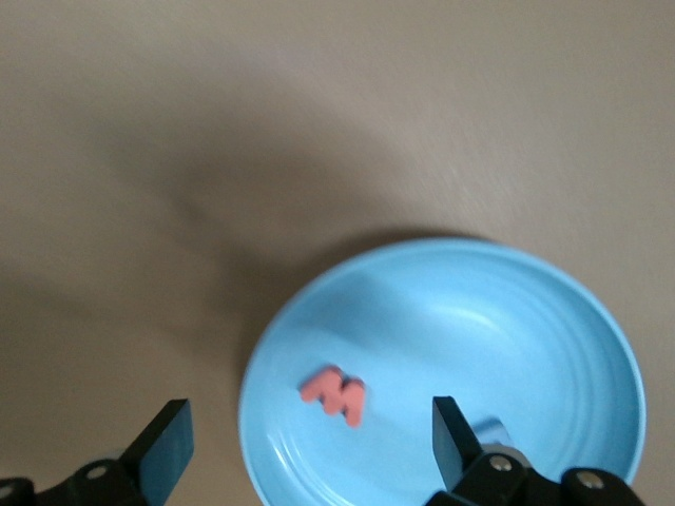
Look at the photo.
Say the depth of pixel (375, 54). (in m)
The depth is 0.186 meters.

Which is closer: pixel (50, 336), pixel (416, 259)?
Going with pixel (416, 259).

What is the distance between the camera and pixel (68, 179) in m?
Maybe 0.205 meters.

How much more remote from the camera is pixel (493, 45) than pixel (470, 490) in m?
0.092 meters behind.

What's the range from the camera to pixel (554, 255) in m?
0.202 meters or so.

